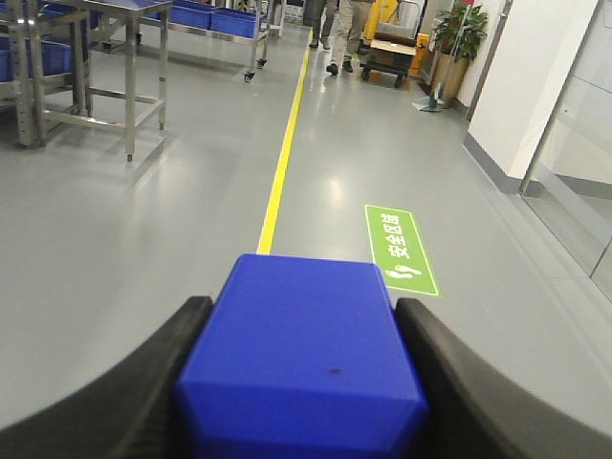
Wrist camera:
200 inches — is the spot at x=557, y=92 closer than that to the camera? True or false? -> True.
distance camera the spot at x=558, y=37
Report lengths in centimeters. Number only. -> 284.1
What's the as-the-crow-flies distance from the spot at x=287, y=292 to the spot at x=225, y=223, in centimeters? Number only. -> 209.2
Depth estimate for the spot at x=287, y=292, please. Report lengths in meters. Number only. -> 0.117
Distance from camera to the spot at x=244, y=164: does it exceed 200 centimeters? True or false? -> True.
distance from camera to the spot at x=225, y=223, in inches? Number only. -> 85.7
